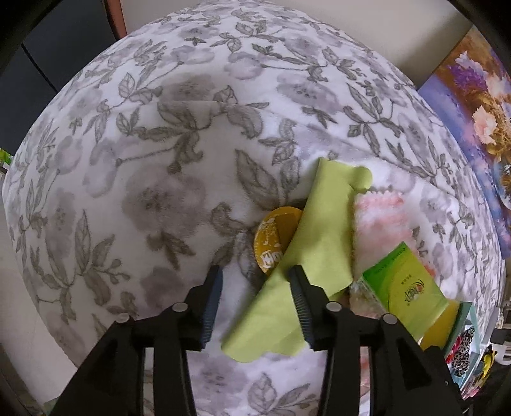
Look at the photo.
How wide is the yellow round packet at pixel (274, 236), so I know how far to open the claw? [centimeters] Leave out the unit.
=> 2.3
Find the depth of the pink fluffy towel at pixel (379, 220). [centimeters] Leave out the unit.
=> 14.1
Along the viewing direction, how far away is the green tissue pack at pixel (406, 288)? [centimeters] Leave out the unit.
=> 9.0
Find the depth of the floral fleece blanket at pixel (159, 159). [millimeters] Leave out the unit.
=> 146
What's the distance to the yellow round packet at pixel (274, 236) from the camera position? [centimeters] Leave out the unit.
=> 12.7
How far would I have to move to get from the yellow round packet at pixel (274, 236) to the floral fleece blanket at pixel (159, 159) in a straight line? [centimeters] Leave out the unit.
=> 11.3
